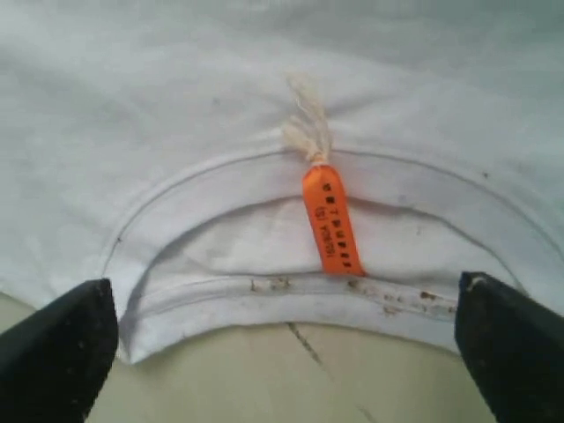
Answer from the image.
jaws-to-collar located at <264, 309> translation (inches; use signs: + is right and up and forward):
[0, -1, 2]
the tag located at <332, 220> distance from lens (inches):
6
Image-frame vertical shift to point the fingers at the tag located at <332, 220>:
up
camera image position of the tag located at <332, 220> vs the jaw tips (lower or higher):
higher
